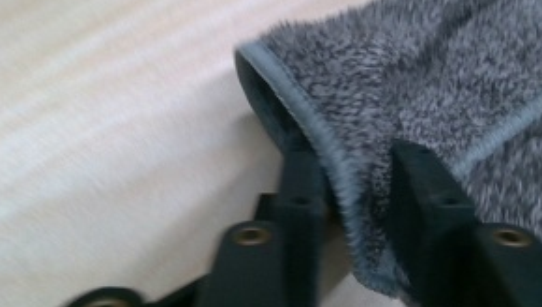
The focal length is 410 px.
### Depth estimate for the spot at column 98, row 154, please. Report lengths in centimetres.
12.3 centimetres.

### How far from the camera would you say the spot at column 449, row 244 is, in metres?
0.070 metres.

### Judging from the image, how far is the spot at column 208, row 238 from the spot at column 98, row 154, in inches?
1.6 inches.

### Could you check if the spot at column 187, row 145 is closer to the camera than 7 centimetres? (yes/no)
No.

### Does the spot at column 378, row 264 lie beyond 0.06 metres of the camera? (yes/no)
Yes.

